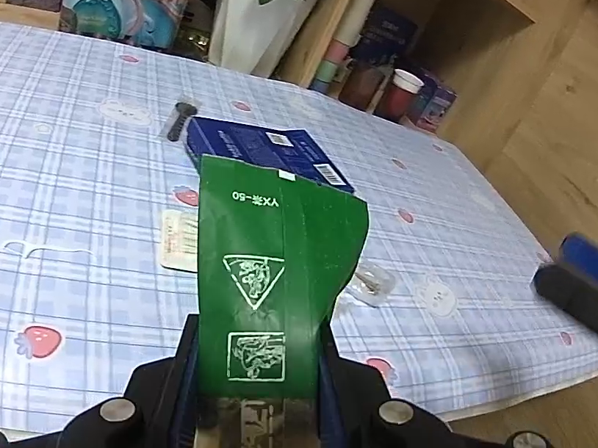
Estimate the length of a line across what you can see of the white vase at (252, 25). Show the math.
Actual size ≈ 14.2 cm
Edges: (215, 14), (293, 38)
Size in the image = sqrt((293 - 215)^2 + (38 - 14)^2) = 82 px
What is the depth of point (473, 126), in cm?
92.4
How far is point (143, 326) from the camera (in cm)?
29.4
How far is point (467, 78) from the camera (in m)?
0.942
